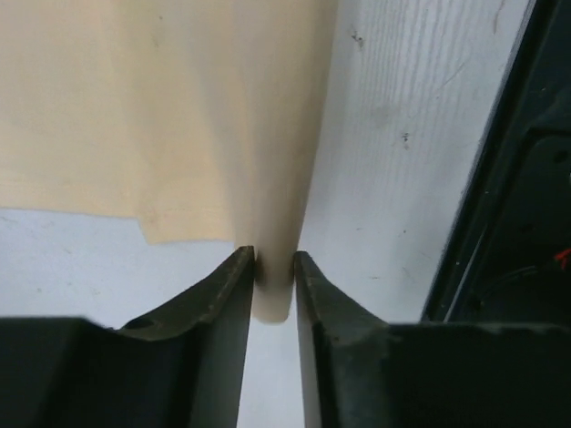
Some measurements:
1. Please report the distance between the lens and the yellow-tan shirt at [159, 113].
The yellow-tan shirt at [159, 113] sits about 0.183 m away.
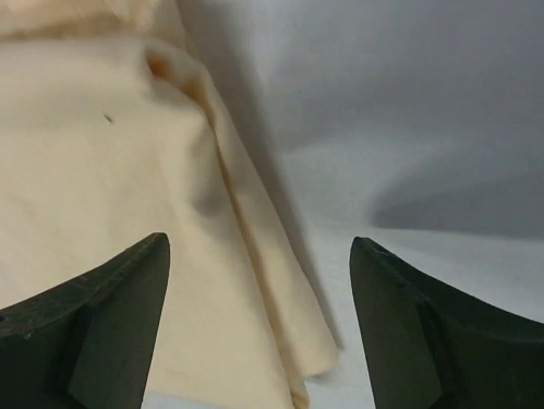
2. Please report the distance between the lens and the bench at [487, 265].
The bench at [487, 265] sits about 0.149 m away.
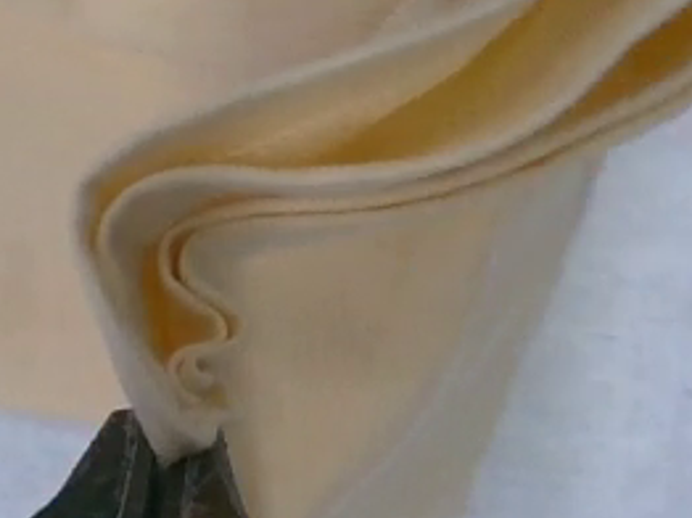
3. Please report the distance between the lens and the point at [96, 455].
The point at [96, 455] sits about 0.122 m away.
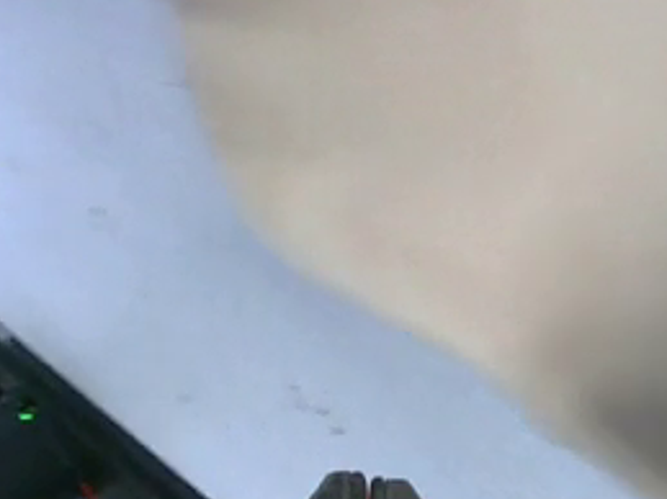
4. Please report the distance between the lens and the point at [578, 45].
The point at [578, 45] sits about 0.162 m away.
